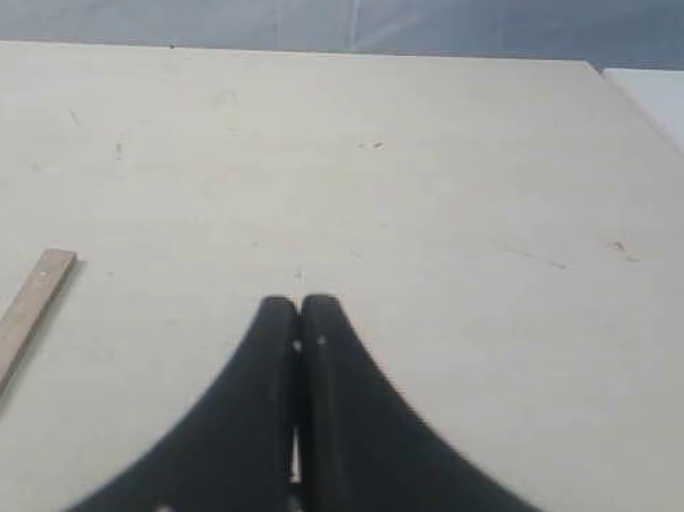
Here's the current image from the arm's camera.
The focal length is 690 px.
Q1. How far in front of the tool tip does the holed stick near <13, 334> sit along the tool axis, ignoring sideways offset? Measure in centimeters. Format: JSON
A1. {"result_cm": 20.1}

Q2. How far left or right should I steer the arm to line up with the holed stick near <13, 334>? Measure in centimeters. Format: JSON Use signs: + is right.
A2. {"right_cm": -14.5}

